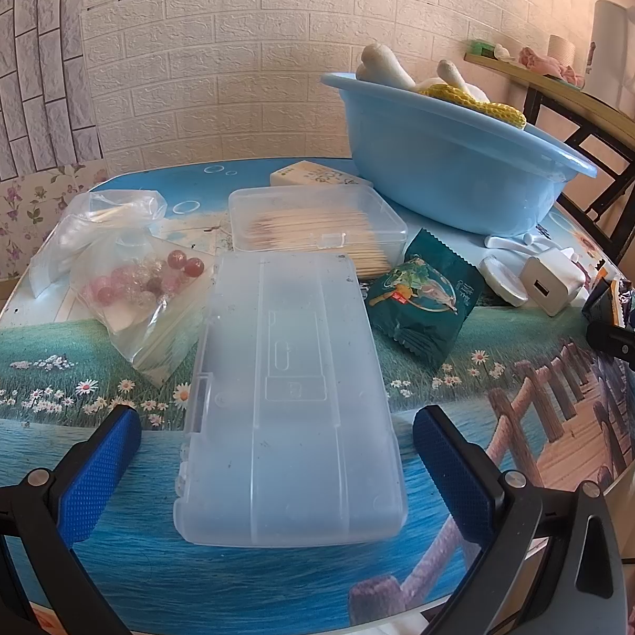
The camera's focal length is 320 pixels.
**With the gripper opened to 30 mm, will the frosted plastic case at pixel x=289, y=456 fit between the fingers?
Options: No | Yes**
No

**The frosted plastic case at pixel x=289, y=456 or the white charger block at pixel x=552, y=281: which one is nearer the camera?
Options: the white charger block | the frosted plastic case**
the frosted plastic case

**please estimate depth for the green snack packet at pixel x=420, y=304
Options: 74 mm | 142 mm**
142 mm

